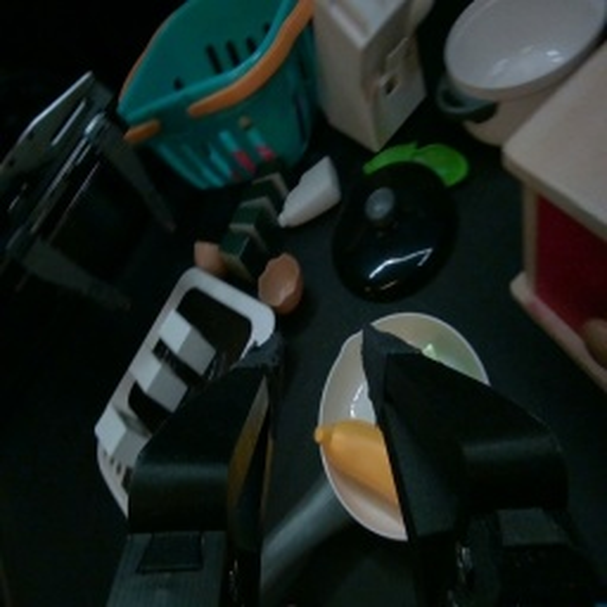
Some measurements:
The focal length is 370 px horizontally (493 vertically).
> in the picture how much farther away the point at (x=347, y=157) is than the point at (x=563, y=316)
7.9in.
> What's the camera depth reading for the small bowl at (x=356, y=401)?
11.5in.
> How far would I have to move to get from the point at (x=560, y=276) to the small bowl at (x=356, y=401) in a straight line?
5.9in.
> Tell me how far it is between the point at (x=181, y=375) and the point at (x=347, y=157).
10.4in.
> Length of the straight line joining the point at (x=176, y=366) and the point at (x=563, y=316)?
12.0in.
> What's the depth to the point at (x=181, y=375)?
13.4in.
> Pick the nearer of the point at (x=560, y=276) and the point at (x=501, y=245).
The point at (x=560, y=276).
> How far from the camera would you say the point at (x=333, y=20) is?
13.9in.
